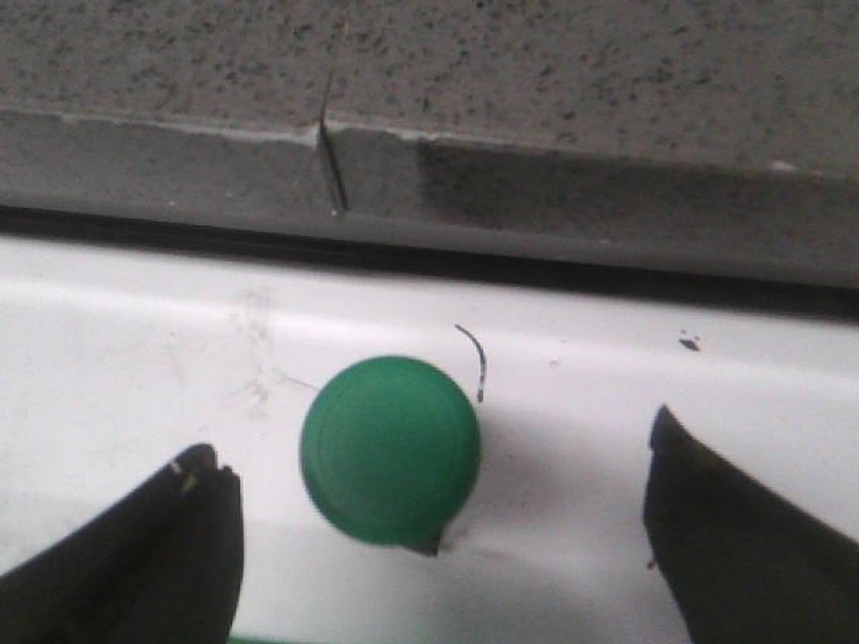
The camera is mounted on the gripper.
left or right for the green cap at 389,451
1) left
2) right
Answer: 1
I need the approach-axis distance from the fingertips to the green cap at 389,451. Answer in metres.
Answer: 0.020 metres.
